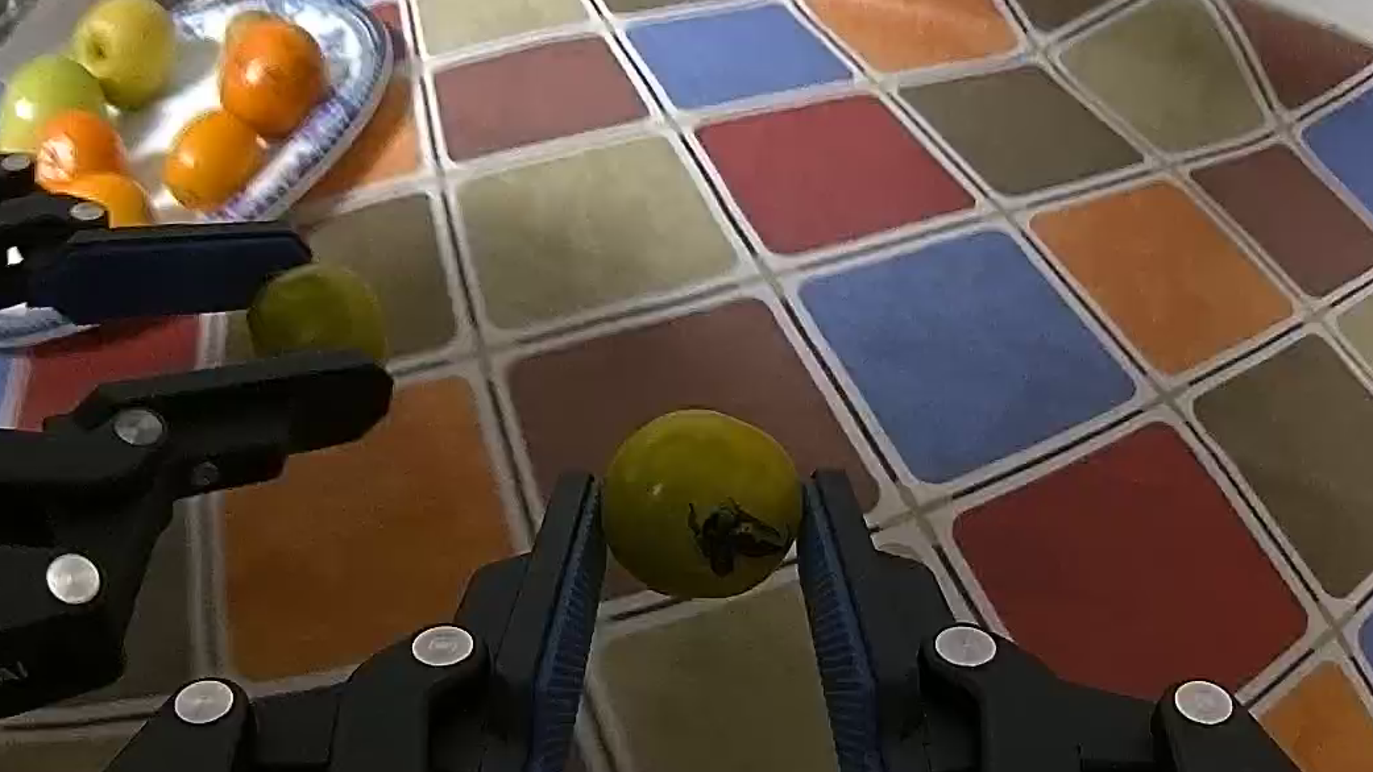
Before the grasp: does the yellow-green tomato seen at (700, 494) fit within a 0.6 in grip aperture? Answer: No
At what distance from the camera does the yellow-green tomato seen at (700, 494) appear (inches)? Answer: 4.2
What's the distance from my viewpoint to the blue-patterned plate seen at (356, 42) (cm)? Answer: 28.9
